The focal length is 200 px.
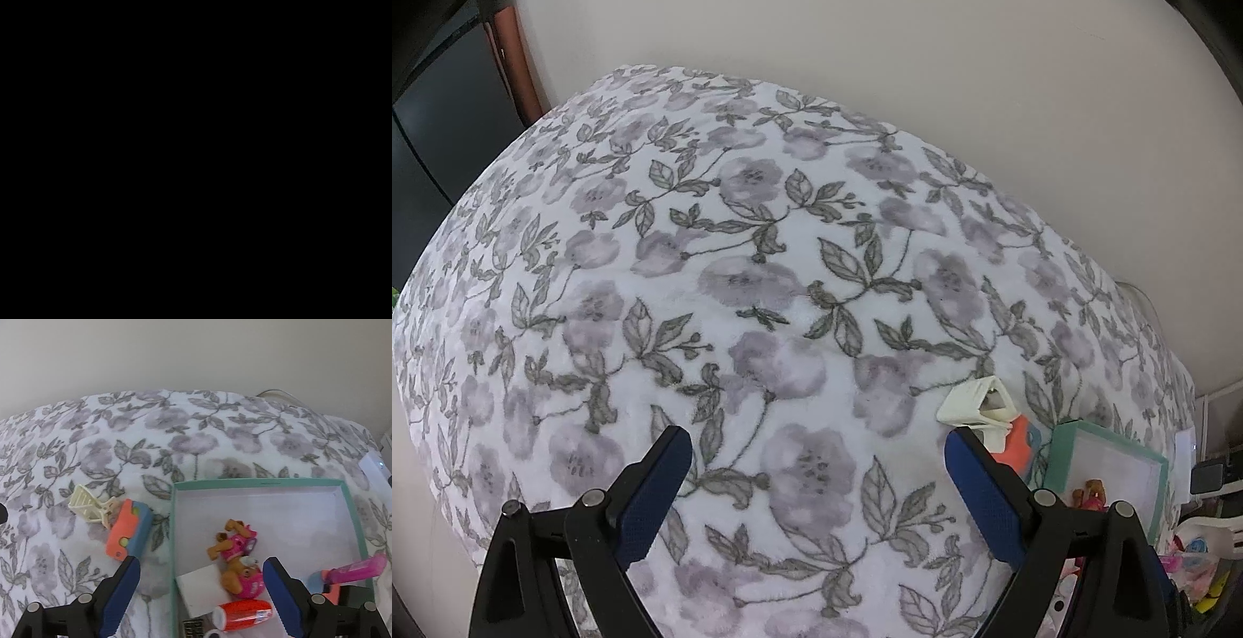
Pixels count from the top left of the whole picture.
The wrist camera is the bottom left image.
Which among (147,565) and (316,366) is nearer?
(147,565)

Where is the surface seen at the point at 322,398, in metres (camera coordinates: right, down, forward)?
(0.288, -0.196, 0.361)

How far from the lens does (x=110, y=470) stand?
0.894ft

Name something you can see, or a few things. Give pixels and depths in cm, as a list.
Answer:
- teal box [173, 535]: 19.4 cm
- orange toy [127, 532]: 19.9 cm

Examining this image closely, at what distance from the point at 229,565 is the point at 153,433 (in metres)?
0.232

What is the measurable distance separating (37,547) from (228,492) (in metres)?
0.282

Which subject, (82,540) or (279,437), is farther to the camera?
(279,437)

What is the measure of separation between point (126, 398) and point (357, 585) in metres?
0.519

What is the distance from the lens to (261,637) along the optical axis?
145mm

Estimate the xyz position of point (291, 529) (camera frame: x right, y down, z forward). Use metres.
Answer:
(0.115, 0.058, 0.212)

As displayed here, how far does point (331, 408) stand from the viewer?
1.223ft

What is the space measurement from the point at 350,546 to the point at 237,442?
0.224m

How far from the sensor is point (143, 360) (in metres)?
0.366

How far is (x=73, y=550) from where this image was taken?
20.5cm

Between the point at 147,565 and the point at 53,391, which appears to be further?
the point at 53,391

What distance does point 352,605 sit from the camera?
0.127 meters

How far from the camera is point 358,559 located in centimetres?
17.3

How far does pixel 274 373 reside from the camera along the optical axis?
1.156 ft
